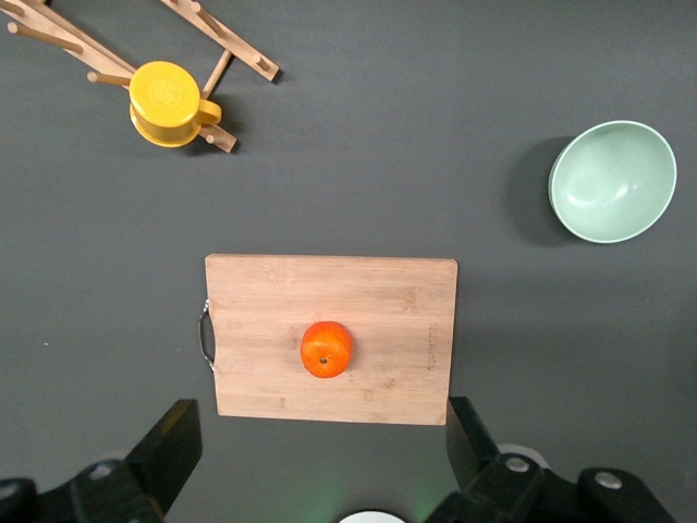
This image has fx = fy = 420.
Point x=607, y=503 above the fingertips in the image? no
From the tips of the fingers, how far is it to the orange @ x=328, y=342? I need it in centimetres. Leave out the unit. 35.8
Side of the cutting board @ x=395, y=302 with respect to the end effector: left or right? right
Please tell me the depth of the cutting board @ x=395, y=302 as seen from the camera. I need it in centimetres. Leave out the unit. 55.6
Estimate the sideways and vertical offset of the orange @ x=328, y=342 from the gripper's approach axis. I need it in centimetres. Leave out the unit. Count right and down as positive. (-1.9, 6.3)
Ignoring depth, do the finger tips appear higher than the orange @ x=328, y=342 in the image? no
